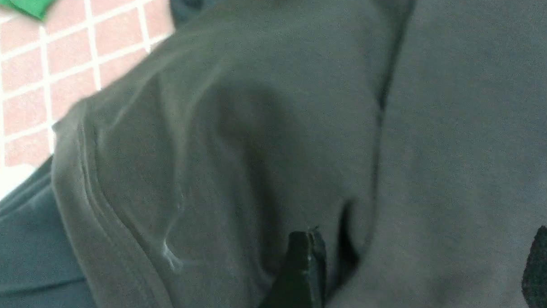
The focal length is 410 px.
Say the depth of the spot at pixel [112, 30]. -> 33.5 cm.
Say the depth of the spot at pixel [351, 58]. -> 18.6 cm.
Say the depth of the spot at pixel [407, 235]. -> 15.7 cm.
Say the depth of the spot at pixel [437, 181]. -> 16.3 cm.
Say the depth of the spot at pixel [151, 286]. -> 15.7 cm.
